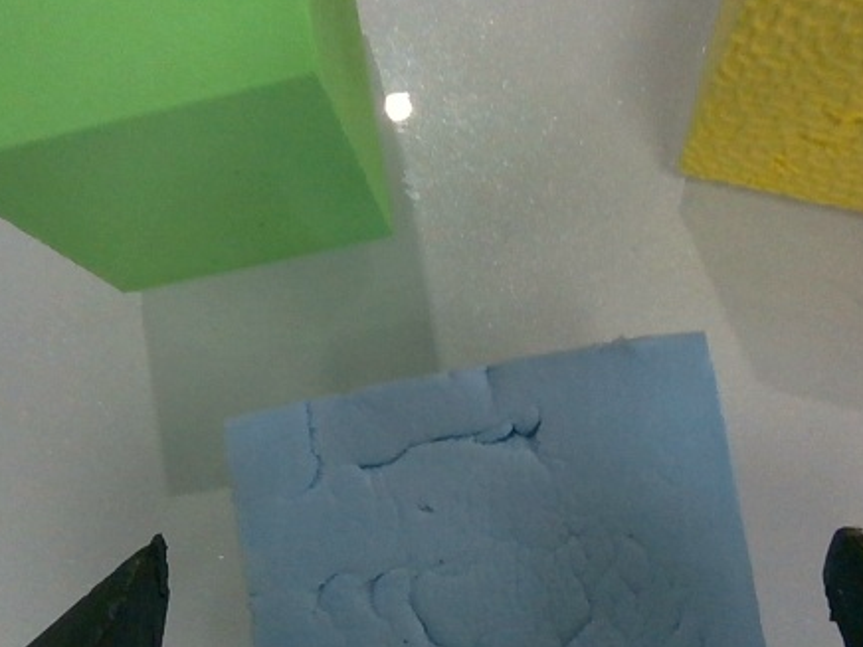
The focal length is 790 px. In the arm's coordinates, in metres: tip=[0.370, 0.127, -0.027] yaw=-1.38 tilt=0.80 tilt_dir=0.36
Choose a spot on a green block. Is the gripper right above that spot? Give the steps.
Green block: pixel (145, 88)
Where the gripper would land: (461, 556)
Offset right in the picture ≈ -0.044 m
Offset up in the picture ≈ 0.064 m
Picture right, in the arm's axes = (cos(yaw), sin(yaw)) = (cos(-1.38), sin(-1.38)) = (0.190, -0.982)
Picture up, in the arm's axes = (-sin(yaw), cos(yaw)) = (0.982, 0.190)
Move = offset right · picture right + offset up · picture up = -0.044 · (0.190, -0.982) + 0.064 · (0.982, 0.190) = (0.054, 0.055) m
New position = tip + move = (0.370, 0.127) + (0.054, 0.055) = (0.424, 0.182) m
Length of the move = √(0.054² + 0.055²) = 0.077 m
Lined up (within 0.02 m)? 0.077 ≥ 0.02, so no
